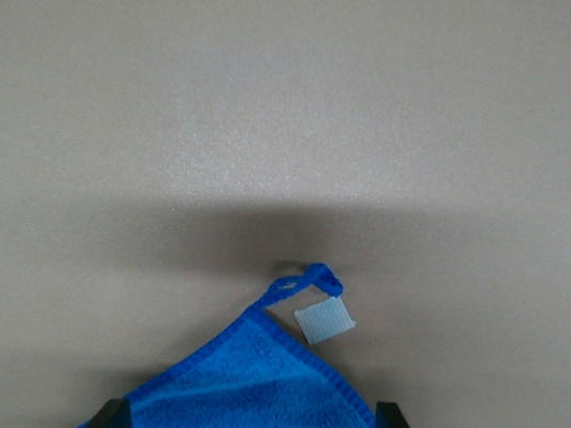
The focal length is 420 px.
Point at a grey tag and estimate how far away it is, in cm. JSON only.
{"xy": [325, 321], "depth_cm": 18.6}
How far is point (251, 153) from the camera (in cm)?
17.7
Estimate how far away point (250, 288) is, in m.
0.184
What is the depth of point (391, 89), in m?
0.173
